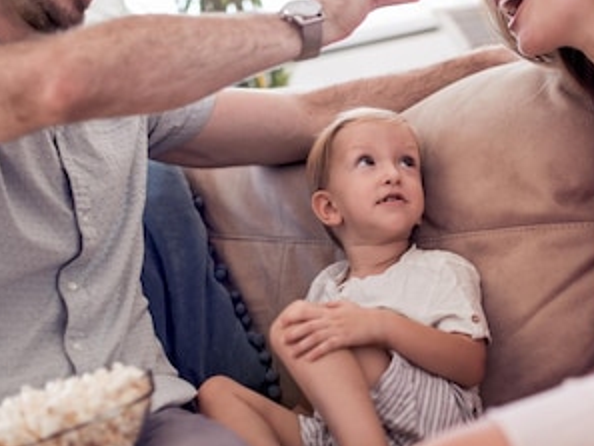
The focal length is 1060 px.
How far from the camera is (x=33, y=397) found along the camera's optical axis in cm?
118

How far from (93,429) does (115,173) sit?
23.2 inches

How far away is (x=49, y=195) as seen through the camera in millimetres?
1573

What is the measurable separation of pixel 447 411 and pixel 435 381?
0.05 meters

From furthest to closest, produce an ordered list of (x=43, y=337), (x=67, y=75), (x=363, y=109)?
(x=363, y=109) > (x=43, y=337) > (x=67, y=75)

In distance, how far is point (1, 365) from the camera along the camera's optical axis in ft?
4.95

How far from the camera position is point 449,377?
1548 mm

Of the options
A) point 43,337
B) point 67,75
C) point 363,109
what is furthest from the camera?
point 363,109

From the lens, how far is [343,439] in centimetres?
149

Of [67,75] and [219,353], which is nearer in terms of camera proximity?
[67,75]

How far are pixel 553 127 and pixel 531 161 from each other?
63mm

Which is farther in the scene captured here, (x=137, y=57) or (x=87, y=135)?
(x=87, y=135)

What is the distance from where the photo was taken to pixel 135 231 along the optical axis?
66.7 inches

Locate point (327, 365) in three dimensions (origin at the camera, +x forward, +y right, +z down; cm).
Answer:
(153, 4, 20)

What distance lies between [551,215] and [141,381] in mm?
705

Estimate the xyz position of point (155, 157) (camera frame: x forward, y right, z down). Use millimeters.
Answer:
(1887, -246, -116)

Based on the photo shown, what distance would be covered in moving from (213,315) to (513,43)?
67cm

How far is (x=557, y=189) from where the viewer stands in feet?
5.20

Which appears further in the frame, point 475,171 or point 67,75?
point 475,171

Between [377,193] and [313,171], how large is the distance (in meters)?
0.17

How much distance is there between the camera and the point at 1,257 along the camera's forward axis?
1511 mm

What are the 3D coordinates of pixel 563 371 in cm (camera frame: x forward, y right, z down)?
(156, 40, 22)

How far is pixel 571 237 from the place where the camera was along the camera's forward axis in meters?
1.58
